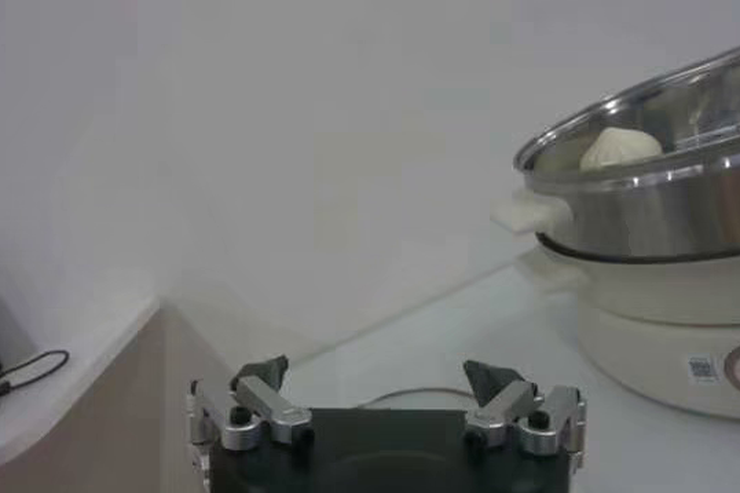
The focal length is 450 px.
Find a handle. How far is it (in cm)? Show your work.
Pixel: (532, 211)
Endpoints: (493, 211), (571, 211)
Span in pixels = 571 - 493 = 78 px
Real span ≈ 6.7 cm
Depth = focal length * real span / span in pixels = 450 * 6.7 / 78 = 38.7 cm
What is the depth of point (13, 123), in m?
0.631
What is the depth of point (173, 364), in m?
0.747
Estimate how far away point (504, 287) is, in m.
0.685
